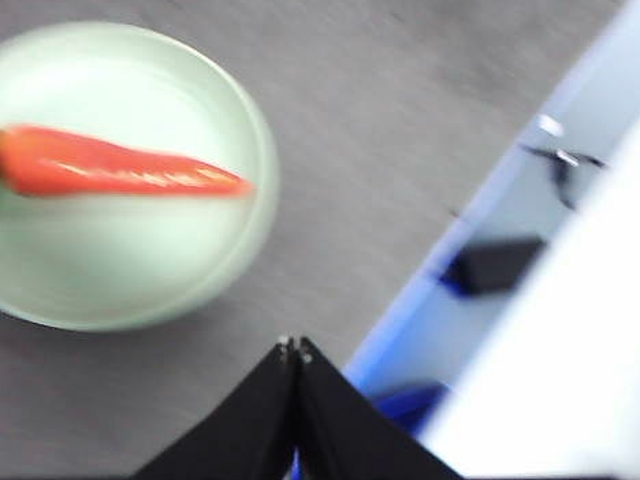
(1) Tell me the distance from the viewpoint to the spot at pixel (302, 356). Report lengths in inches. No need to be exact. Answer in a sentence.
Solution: Looking through the camera, the spot at pixel (302, 356) is about 5 inches away.
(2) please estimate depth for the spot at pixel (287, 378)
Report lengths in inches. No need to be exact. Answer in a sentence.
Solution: The spot at pixel (287, 378) lies at roughly 4 inches from the camera.
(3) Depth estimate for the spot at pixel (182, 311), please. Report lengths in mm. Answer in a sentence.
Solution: From where the picture was taken, the spot at pixel (182, 311) is about 364 millimeters away.
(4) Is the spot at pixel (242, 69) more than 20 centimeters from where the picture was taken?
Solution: Yes.
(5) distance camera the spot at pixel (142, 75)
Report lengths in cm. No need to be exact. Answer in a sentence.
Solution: The estimated depth of the spot at pixel (142, 75) from the camera is 41 centimeters.
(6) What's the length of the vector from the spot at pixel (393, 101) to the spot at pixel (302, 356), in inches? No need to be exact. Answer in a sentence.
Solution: The spot at pixel (302, 356) lies at a distance from the spot at pixel (393, 101) of about 14 inches.
